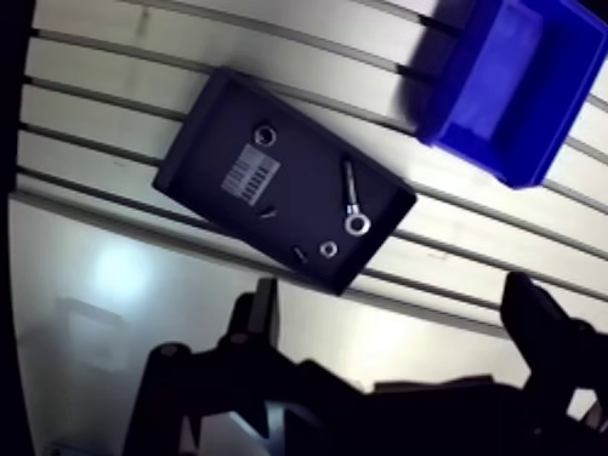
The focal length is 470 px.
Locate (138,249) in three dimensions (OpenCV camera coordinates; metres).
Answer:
(-0.169, 0.021, 0.456)

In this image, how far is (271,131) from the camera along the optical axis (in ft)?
1.309

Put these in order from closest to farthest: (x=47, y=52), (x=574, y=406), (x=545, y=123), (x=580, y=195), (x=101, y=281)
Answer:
1. (x=545, y=123)
2. (x=47, y=52)
3. (x=580, y=195)
4. (x=101, y=281)
5. (x=574, y=406)

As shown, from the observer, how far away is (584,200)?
437 millimetres

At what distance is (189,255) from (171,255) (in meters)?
0.019

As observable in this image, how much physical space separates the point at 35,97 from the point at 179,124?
6.36 inches

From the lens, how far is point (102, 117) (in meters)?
0.413

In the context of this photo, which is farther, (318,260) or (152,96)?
(318,260)

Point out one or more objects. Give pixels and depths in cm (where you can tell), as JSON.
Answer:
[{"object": "blue bin", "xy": [513, 86], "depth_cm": 38.6}, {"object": "white label", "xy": [244, 176], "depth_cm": 42.8}, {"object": "nut", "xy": [265, 132], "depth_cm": 40.8}, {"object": "dark tray", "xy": [202, 152], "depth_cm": 42.0}, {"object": "ring-shaped washer", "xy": [354, 224]}]

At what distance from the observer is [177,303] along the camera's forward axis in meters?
0.483

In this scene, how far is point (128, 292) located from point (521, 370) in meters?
0.473

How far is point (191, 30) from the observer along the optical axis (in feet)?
1.244

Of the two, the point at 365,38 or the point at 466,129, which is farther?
the point at 466,129

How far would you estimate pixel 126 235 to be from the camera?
45.2 cm

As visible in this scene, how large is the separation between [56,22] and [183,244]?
0.860ft

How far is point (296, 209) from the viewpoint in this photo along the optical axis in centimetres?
44.1

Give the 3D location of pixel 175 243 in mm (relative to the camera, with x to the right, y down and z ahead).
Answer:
(-131, 15, 462)

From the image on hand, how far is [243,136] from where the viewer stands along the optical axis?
41.3 centimetres
